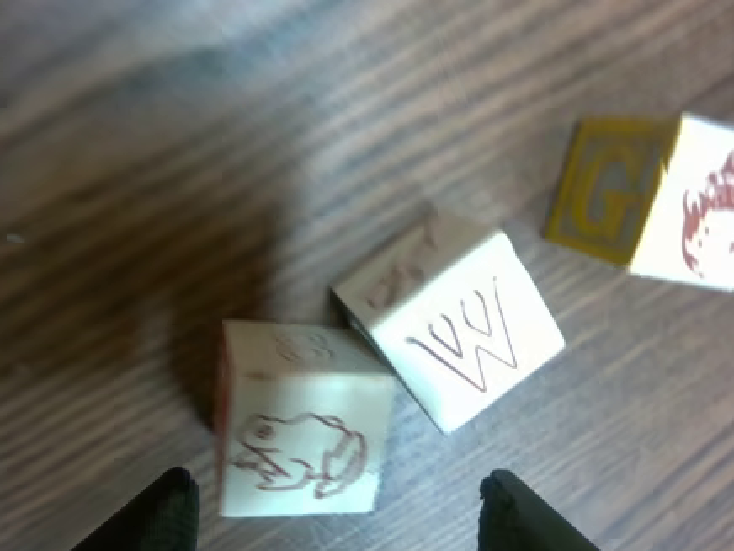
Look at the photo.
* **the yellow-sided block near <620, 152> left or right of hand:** Right.
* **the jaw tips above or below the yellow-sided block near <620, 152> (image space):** Below.
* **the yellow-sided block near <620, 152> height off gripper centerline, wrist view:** Up: 0.051 meters.
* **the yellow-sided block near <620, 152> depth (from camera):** 0.111 meters.
